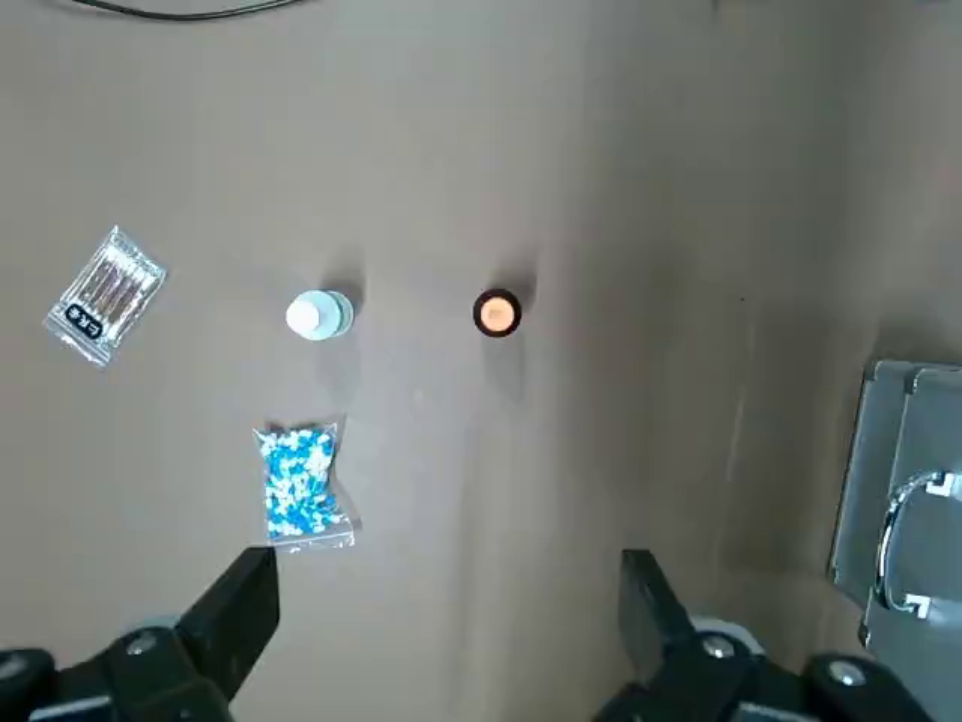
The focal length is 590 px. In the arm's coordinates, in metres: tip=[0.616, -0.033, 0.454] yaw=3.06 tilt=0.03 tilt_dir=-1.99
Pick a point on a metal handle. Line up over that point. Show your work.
Metal handle: at (937, 482)
Where the gripper would land: (478, 376)
Gap right in the image ≈ 0.339 m
Gap up in the image ≈ -0.059 m
Image right, in the arm's axes = (cos(yaw), sin(yaw)) = (cos(3.06), sin(3.06)) = (-0.997, 0.082)
Image up, in the arm's axes = (-sin(yaw), cos(yaw)) = (-0.082, -0.997)
Move = gap right * image right + gap up * image up = 0.339 * (-0.997, 0.082) + (-0.059) * (-0.082, -0.997) = (-0.333, 0.087) m
New position = tip + move = (0.616, -0.033) + (-0.333, 0.087) = (0.283, 0.054) m
Distance to move = sqrt((-0.333)^2 + 0.087^2) = 0.344 m
Lined up before moving (within 0.02 m)? 0.344 >= 0.02, so no
